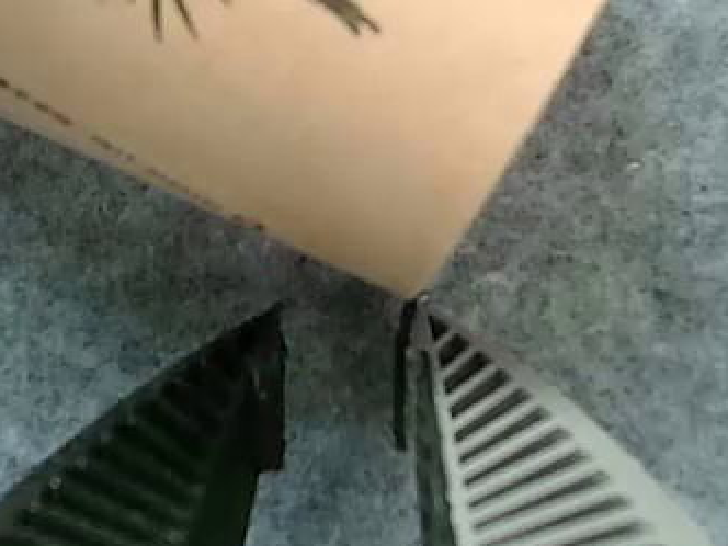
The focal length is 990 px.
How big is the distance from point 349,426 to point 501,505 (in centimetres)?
3.5

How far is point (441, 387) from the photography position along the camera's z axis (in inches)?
4.22

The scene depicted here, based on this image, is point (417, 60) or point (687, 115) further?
point (687, 115)

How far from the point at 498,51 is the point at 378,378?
0.205 ft

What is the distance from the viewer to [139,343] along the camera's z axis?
0.421 feet

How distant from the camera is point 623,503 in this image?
0.310 ft

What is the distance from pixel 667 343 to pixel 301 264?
45mm

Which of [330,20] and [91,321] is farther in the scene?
[91,321]

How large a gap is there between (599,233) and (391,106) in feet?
0.184

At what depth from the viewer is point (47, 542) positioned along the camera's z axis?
9.2 cm

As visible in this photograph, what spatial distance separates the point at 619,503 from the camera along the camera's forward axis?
95 millimetres

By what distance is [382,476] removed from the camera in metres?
0.125

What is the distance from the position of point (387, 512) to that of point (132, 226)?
4.8cm

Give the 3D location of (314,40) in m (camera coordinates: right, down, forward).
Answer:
(-0.004, -0.017, 0.070)

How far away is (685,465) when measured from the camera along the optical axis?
121 millimetres

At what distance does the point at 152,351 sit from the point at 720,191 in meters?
0.073

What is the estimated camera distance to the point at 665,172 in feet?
0.391

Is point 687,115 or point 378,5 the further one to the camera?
point 687,115

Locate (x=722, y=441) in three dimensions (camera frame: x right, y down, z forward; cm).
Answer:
(4.2, 2.0, 12.0)

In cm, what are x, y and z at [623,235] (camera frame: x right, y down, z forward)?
(3.1, -0.5, 12.0)

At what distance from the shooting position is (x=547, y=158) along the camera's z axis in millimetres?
121
